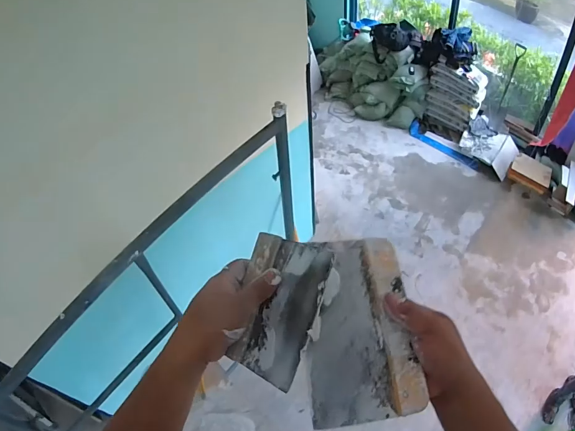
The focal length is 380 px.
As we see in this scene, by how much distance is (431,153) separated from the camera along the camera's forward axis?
3055 mm

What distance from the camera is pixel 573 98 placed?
8.182 ft

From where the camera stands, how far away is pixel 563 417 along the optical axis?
1660 millimetres

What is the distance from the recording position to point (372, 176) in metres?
2.942

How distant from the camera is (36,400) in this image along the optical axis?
1.798 m

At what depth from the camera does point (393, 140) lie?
323.6cm

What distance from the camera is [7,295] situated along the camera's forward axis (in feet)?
6.990

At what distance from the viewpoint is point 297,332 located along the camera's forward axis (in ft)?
1.171

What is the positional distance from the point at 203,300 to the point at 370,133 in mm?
3032

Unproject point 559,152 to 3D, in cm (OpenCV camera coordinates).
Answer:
(243.2, -64.8, 276.5)

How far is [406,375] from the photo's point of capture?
1.097 feet

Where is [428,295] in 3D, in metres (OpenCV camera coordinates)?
(0.915, 0.499, 2.310)

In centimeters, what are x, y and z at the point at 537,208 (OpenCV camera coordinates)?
(194.9, -11.1, 252.5)

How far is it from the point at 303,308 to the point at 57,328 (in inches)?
27.55
